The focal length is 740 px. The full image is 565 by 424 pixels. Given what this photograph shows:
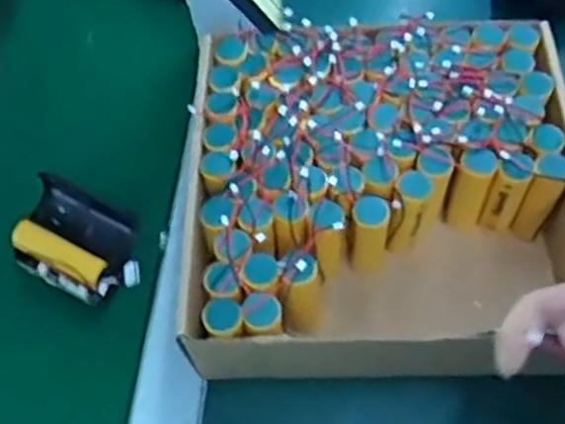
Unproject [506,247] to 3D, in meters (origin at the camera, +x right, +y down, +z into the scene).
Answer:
(0.150, 0.024, 0.495)

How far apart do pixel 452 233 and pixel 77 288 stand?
25.5 centimetres

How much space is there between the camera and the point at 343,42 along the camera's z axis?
495mm

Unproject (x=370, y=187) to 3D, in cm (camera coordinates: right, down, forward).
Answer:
(5.3, -1.5, 44.4)

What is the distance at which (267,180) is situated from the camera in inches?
17.64

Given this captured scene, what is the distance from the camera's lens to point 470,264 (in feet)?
1.614

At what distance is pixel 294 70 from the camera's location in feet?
1.607

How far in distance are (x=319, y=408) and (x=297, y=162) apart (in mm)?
151

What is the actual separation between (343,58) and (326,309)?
16.5 cm

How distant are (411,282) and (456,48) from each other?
155 mm

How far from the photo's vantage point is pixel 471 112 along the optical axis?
0.464 meters

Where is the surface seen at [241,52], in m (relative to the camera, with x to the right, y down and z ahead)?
(-0.028, -0.109, 0.506)

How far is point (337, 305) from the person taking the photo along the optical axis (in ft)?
1.568

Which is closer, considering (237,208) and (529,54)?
(237,208)

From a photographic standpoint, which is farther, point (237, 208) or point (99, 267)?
point (99, 267)

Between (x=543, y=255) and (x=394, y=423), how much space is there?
5.97 inches

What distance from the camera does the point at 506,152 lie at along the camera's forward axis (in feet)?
1.463

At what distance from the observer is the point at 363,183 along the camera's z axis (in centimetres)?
44.3

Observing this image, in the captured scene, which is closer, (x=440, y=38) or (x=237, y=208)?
(x=237, y=208)

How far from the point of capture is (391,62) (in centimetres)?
48.7

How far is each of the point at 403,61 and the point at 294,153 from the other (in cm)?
10.0
